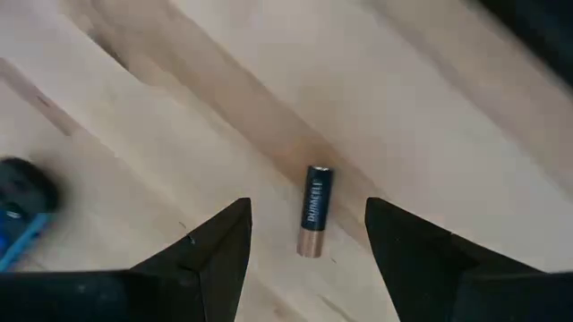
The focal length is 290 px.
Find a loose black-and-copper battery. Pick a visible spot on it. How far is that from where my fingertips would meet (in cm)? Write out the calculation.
Where the fingertips would meet: pixel (312, 210), depth ≈ 10.9 cm
Loose black-and-copper battery: pixel (313, 212), depth ≈ 15.6 cm
Forward = object depth - fingertip depth = 15.6 - 10.9 = 4.7 cm
Right of the fingertips ≈ 0.5 cm
Down from the fingertips ≈ 0.9 cm
Straight-line distance = sqrt(forward^2 + right^2 + down^2) = sqrt(4.7^2 + 0.5^2 + 0.9^2) = 4.8 cm
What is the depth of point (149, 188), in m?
0.169
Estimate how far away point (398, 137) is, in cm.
15.1
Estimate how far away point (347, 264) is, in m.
0.164
